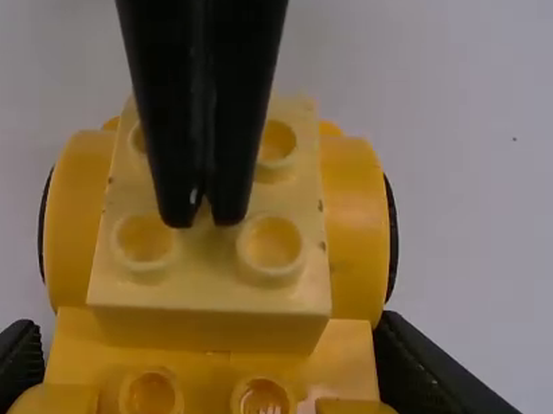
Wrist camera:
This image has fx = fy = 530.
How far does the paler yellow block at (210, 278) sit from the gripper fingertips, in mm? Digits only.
32
